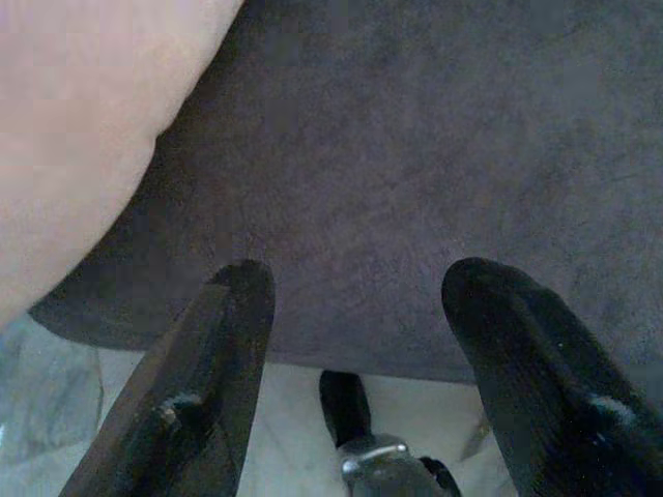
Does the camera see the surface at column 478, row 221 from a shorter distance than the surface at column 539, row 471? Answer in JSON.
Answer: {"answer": false}
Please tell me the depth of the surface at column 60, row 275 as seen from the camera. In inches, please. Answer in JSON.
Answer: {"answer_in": 7.0}
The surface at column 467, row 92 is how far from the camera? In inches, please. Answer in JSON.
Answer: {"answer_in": 9.8}
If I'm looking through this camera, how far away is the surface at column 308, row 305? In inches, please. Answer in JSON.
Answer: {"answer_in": 10.4}
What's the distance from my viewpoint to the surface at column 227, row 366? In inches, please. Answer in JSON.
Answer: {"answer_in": 2.5}
